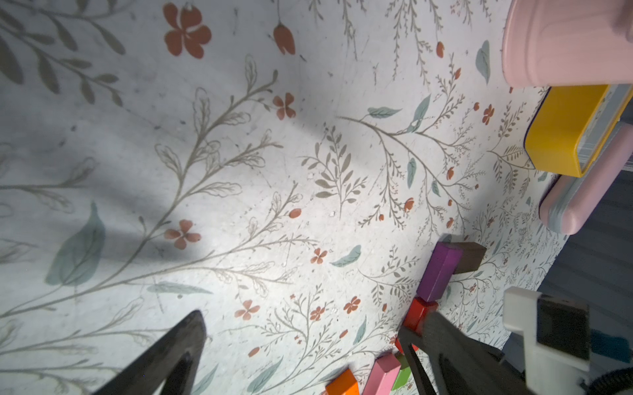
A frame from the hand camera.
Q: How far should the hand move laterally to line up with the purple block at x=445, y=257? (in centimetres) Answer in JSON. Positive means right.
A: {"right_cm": 12.8}
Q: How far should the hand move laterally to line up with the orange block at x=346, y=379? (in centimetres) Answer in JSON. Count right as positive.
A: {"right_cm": 2.9}
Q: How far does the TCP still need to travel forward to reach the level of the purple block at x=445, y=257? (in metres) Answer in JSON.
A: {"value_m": 0.109}
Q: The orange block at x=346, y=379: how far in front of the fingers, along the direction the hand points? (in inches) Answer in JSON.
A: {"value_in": 2.2}
